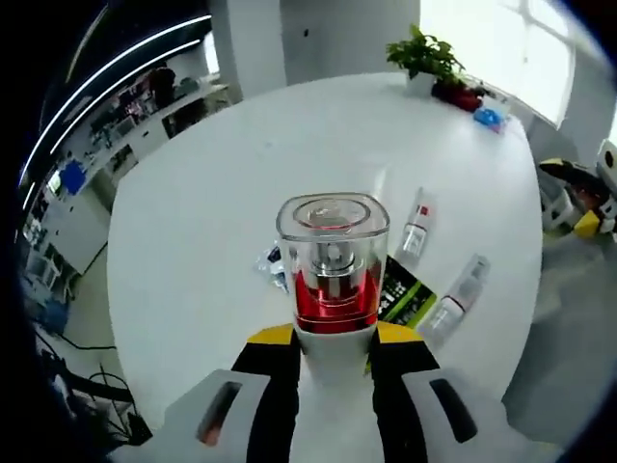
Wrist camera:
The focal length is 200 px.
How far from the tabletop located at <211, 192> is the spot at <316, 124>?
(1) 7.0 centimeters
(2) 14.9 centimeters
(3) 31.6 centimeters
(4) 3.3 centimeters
(3) 31.6 centimeters

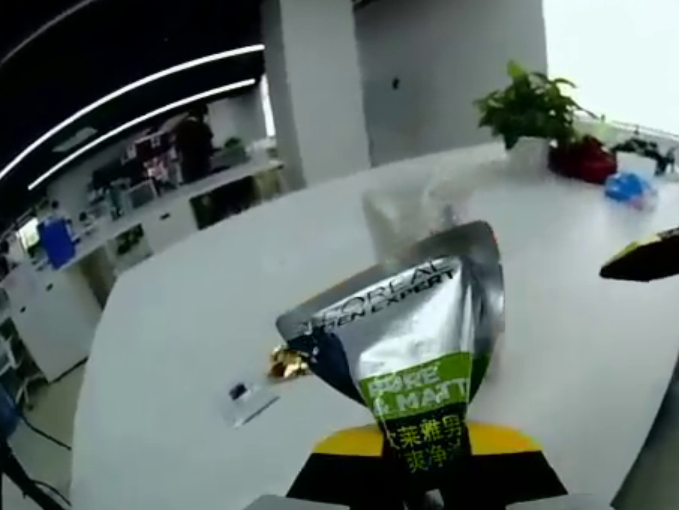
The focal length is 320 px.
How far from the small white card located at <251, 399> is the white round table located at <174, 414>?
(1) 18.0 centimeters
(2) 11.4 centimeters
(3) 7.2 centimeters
(2) 11.4 centimeters

